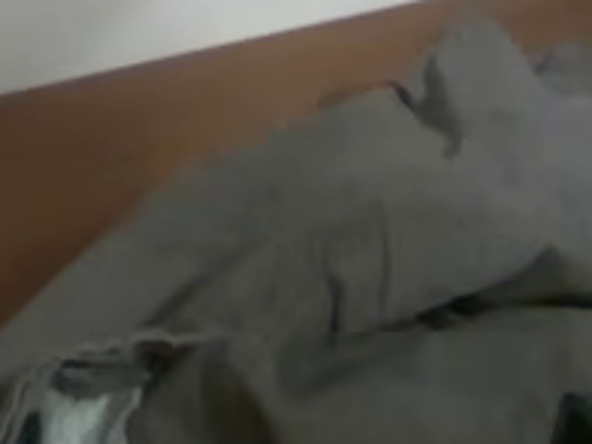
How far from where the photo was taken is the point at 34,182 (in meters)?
0.576

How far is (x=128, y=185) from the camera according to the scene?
0.579 meters

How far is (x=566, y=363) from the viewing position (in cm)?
40.6

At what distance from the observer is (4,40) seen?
0.642 metres

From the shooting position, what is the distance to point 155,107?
65.6cm

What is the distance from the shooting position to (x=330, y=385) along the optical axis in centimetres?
37.3

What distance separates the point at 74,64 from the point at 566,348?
0.406 meters

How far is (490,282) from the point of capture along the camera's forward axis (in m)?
0.412

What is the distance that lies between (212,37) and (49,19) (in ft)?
0.436

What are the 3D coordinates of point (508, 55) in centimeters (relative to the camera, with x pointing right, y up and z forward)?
(11.7, 9.6, 58.7)

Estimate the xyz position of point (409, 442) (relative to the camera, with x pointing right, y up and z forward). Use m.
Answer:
(0.036, -0.075, 0.368)

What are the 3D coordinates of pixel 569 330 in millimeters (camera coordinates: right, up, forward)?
(101, -40, 415)

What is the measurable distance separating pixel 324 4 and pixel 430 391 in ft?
1.476

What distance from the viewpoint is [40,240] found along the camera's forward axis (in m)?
0.534

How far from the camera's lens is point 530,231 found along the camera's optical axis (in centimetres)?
42.3
